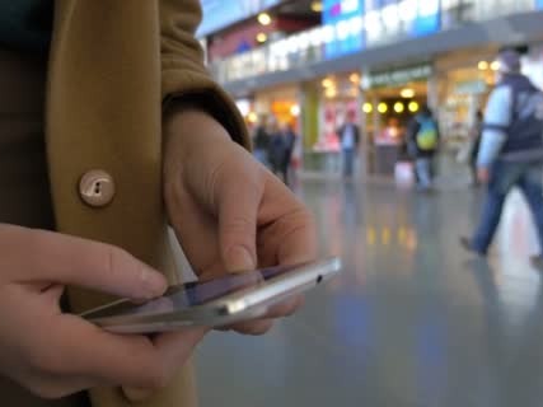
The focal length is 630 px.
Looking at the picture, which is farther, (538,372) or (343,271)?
(343,271)

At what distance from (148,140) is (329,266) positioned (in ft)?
1.16

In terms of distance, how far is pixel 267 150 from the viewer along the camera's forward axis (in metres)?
17.5

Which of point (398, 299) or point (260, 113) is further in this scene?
point (260, 113)

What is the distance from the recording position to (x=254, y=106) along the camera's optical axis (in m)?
29.7

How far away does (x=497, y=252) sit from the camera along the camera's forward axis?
5.70 m

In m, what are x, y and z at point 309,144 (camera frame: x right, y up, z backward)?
(1.54, 2.39, -25.47)

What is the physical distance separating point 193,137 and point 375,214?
8.11 m

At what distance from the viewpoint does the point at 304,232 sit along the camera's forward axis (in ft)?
2.46

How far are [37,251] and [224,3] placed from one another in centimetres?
3252

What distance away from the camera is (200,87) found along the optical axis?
933mm

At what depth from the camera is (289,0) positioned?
80.6ft

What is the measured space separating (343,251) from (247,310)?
529 cm

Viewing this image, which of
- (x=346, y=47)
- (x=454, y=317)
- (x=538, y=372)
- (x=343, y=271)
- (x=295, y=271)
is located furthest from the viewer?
(x=346, y=47)

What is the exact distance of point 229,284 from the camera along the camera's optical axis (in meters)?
0.56

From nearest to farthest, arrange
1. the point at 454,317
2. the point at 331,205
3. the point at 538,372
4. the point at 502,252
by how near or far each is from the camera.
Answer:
the point at 538,372, the point at 454,317, the point at 502,252, the point at 331,205

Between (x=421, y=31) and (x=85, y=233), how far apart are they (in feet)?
57.2

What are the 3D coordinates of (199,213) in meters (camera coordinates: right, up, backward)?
(-0.10, -0.01, -0.85)

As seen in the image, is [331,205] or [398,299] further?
[331,205]

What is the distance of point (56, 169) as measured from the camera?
2.51 ft

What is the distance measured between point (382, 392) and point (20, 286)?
219 cm

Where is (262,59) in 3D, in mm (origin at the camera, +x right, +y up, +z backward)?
(-387, 6264, -27372)

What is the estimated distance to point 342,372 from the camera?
8.97ft
